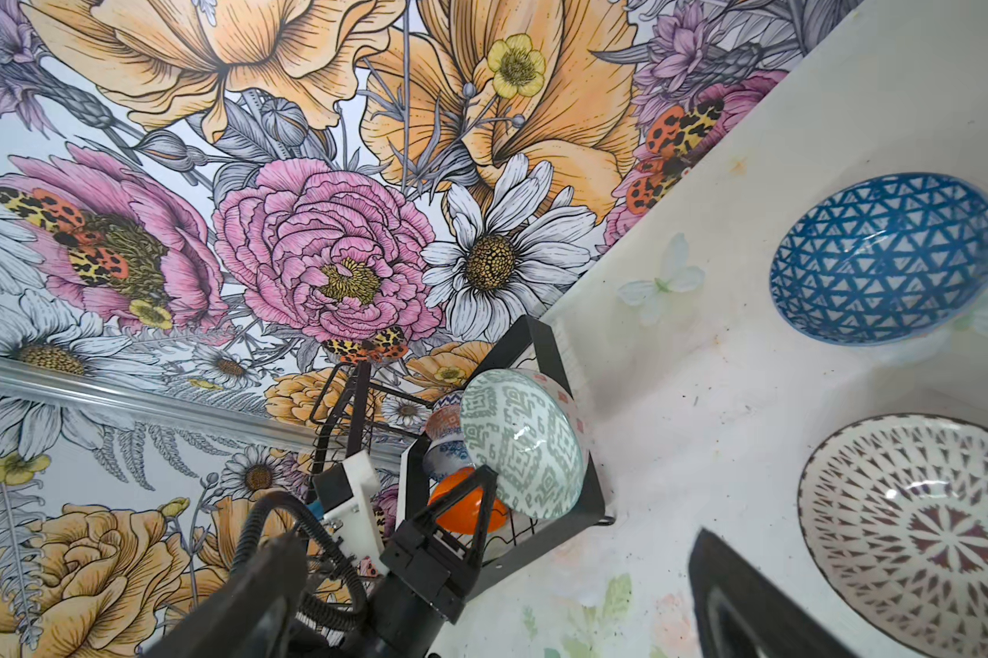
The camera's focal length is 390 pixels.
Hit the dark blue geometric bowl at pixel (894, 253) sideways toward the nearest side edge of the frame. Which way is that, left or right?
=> right
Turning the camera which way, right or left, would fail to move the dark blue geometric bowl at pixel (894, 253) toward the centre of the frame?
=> left
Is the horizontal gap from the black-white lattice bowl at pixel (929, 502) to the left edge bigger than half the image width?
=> yes
